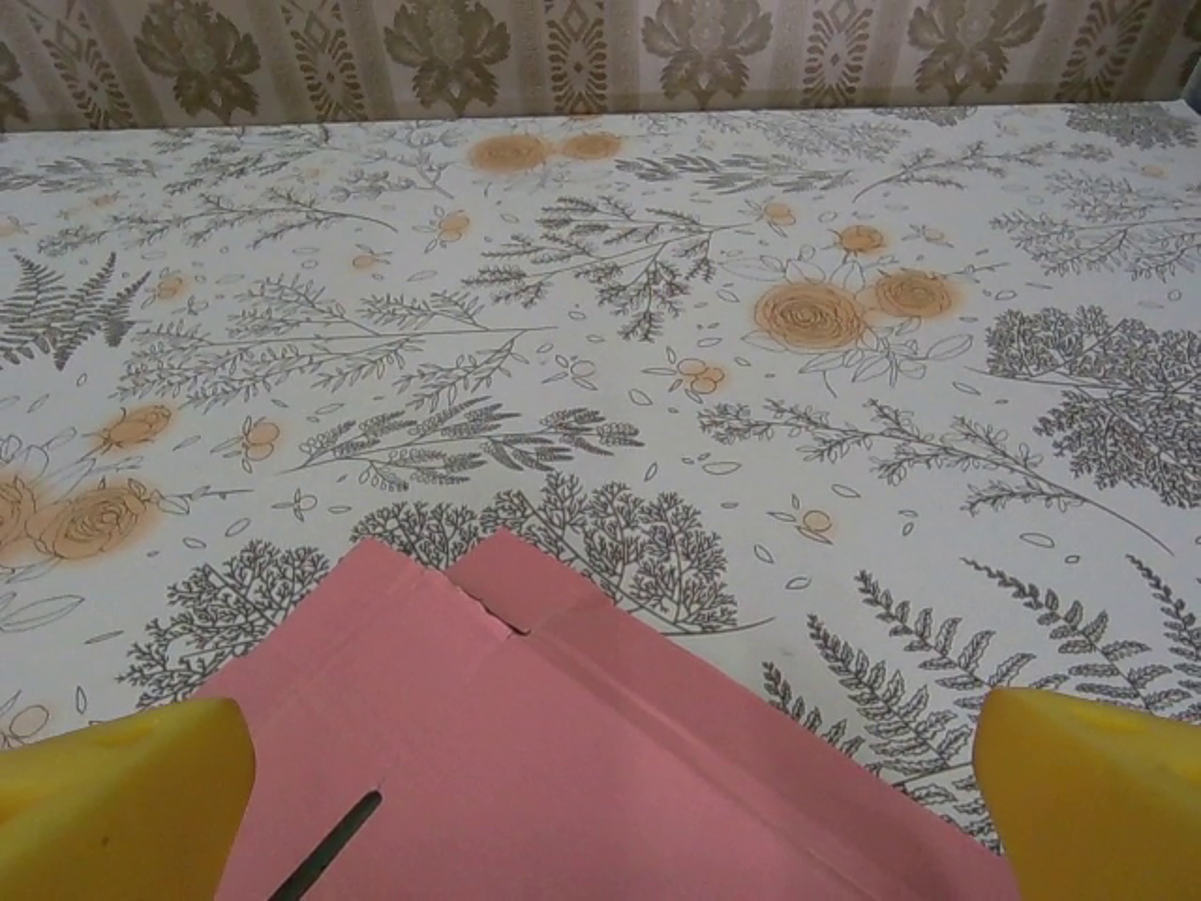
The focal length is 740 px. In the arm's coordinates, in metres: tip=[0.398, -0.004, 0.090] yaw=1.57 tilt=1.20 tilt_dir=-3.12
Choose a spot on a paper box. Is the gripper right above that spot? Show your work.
Paper box: pixel (552, 751)
Where the gripper would land: (629, 872)
Error right in the image: about -0.016 m
Error up in the image: about 0.024 m
Image right, in the arm's axes = (cos(yaw), sin(yaw)) = (cos(1.57), sin(1.57)) = (0.001, 1.000)
Image up, in the arm's axes = (-sin(yaw), cos(yaw)) = (-1.000, 0.001)
Move = error right * image right + error up * image up = -0.016 * (0.001, 1.000) + 0.024 * (-1.000, 0.001) = (-0.024, -0.016) m
New position = tip + move = (0.398, -0.004) + (-0.024, -0.016) = (0.374, -0.020) m
Distance to move = sqrt((-0.024)^2 + (-0.016)^2) = 0.029 m
Lined up (within 0.02 m)? 0.029 >= 0.02, so no
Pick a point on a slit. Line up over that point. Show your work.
Slit: pixel (314, 864)
Where the gripper would land: (629, 872)
Error right in the image: about -0.063 m
Error up in the image: about 0.002 m
Image right, in the arm's axes = (cos(yaw), sin(yaw)) = (cos(1.57), sin(1.57)) = (0.001, 1.000)
Image up, in the arm's axes = (-sin(yaw), cos(yaw)) = (-1.000, 0.001)
Move = error right * image right + error up * image up = -0.063 * (0.001, 1.000) + 0.002 * (-1.000, 0.001) = (-0.002, -0.063) m
New position = tip + move = (0.398, -0.004) + (-0.002, -0.063) = (0.396, -0.067) m
Distance to move = sqrt((-0.002)^2 + (-0.063)^2) = 0.063 m
Already lined up (within 0.02 m)? 0.063 >= 0.02, so no
